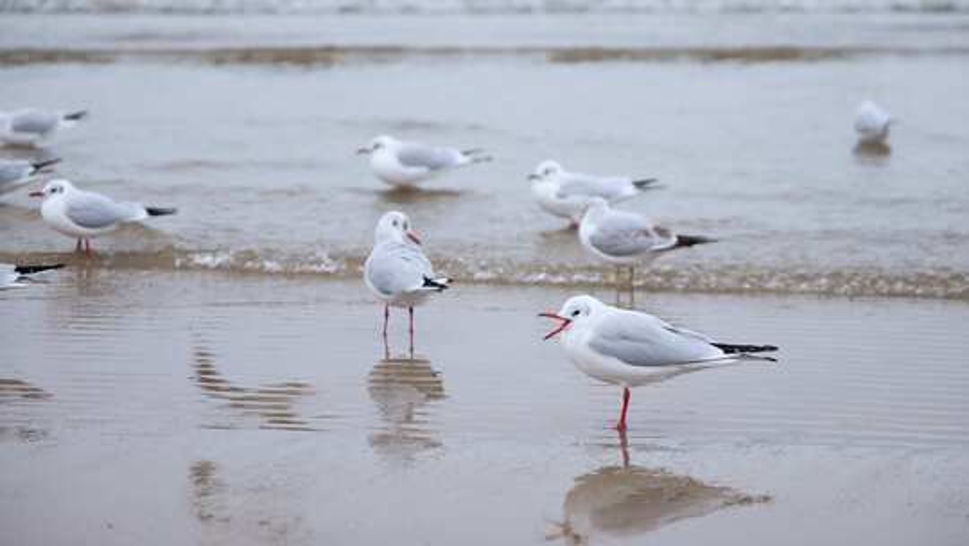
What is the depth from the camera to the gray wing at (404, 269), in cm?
788.7
